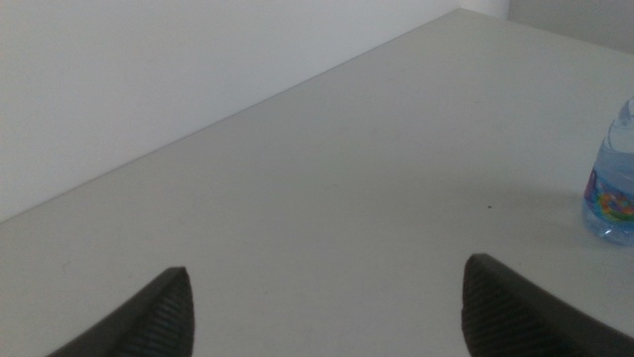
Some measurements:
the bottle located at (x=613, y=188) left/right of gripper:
Right
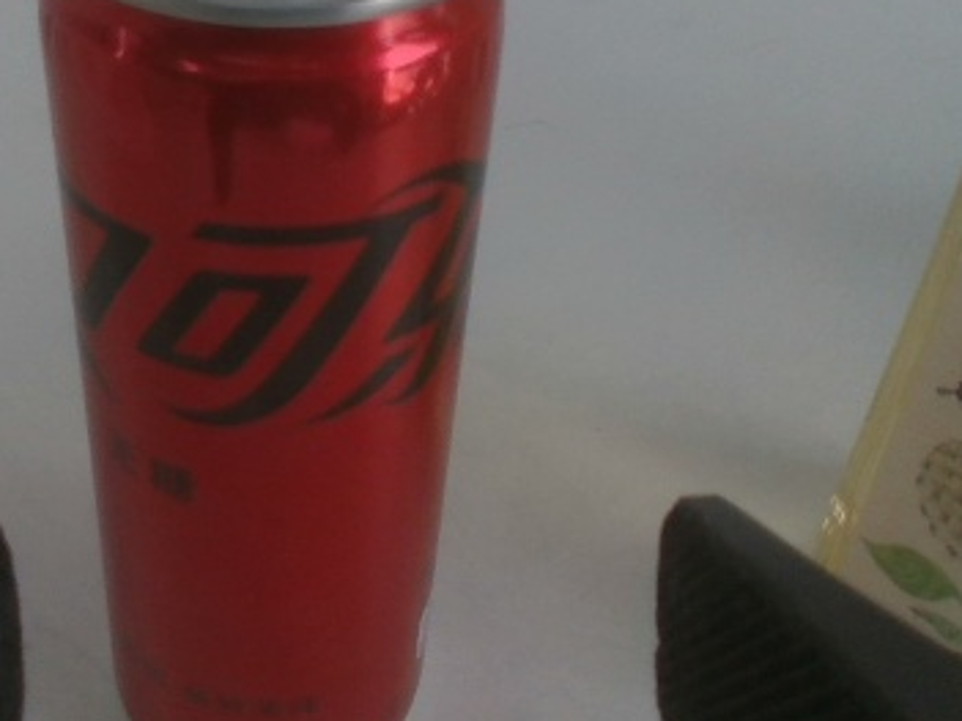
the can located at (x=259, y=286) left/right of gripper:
Left
